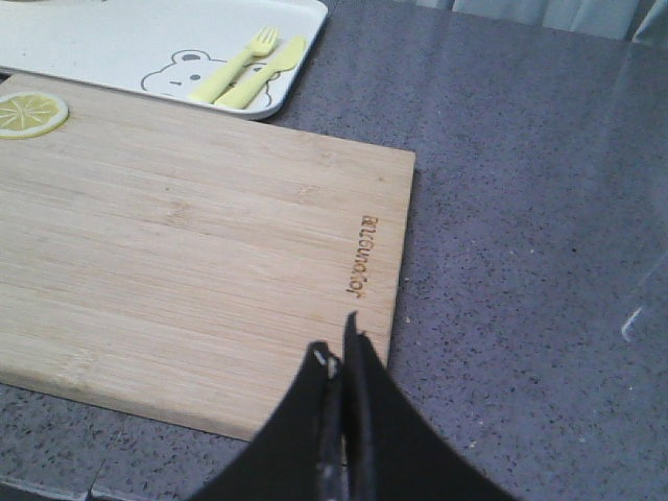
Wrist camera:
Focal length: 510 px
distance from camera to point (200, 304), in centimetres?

Maybe 27.5 centimetres.

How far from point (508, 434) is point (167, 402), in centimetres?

Just about 16.7 centimetres.

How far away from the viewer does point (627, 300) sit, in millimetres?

333 millimetres, roughly.

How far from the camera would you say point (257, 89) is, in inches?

Close to 18.1 inches.

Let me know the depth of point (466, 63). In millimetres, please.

Estimated at 563 millimetres.

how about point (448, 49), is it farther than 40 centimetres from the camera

Yes

